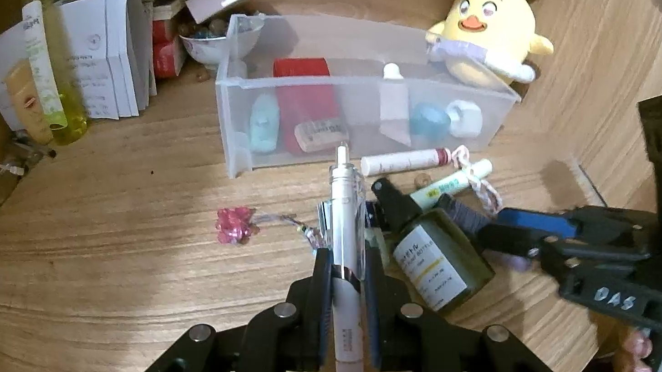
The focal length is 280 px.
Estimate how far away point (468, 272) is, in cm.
12.7
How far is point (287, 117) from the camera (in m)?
0.173
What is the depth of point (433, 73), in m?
0.343
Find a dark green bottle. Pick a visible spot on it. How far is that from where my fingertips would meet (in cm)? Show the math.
Where the fingertips would meet: at (348, 259), depth ≈ 13.1 cm
Dark green bottle: at (434, 252), depth ≈ 13.4 cm
Ahead = object depth − fingertip depth = 13.4 − 13.1 = 0.3 cm
Right of the fingertips ≈ 4.3 cm
Down from the fingertips ≈ -0.1 cm
Distance = √(ahead² + right² + down²) = √(0.3² + 4.3² + (-0.1)²) = 4.3 cm
